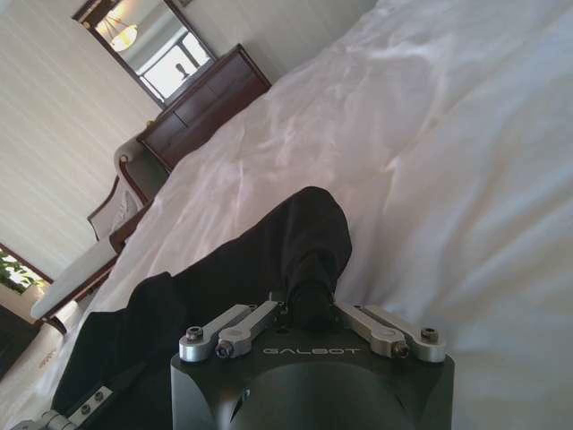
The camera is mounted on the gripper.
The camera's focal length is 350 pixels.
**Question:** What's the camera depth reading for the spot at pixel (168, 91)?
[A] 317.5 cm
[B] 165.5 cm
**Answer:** A

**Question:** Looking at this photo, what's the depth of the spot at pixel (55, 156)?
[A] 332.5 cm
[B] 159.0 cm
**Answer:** A

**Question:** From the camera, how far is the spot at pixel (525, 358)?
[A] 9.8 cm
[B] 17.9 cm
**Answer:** B

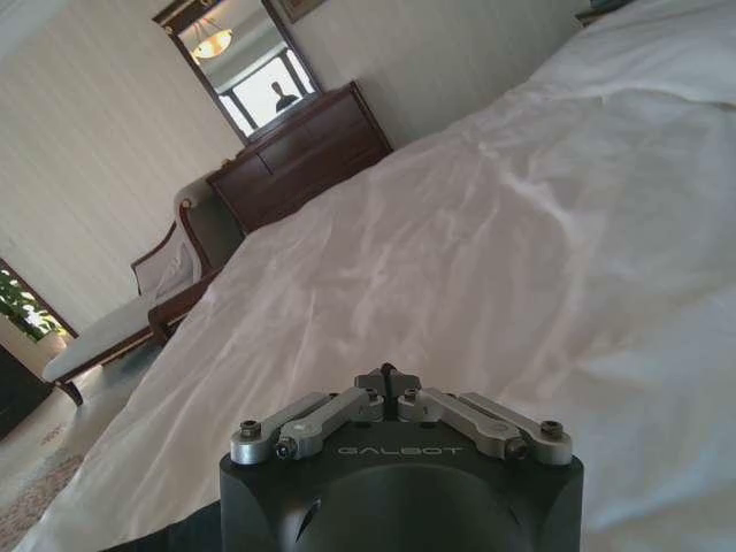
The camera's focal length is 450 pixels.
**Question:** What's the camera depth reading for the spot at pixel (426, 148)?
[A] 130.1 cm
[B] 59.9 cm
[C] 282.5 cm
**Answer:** A

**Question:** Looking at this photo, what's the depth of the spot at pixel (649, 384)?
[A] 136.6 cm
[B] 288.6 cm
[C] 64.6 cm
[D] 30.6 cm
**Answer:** D

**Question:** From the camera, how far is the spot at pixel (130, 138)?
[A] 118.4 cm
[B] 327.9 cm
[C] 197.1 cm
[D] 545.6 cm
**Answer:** B

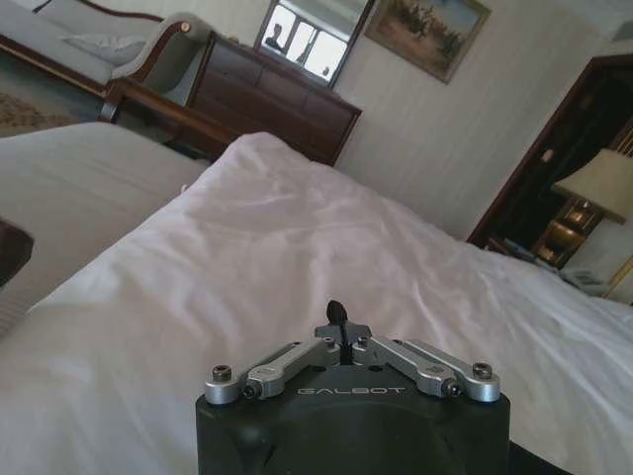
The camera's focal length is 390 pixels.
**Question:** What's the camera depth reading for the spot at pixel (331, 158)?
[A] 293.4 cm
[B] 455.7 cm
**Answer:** A

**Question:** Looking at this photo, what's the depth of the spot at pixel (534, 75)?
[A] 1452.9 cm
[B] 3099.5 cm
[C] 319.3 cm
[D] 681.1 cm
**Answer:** C

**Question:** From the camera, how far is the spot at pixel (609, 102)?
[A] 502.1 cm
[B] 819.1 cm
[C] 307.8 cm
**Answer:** C

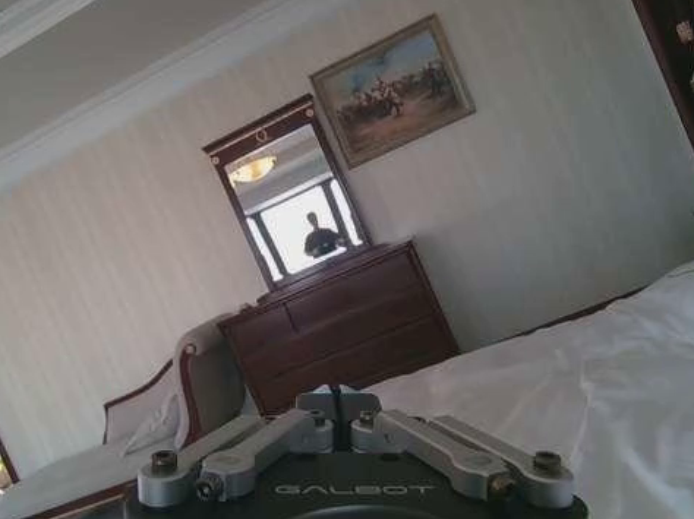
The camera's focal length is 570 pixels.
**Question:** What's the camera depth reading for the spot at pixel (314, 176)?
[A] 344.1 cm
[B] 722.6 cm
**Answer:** A

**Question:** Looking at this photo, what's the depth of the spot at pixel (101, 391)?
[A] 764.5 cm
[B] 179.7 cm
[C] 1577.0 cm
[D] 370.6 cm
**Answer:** D

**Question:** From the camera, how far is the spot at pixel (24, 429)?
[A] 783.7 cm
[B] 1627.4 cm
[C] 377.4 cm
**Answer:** C

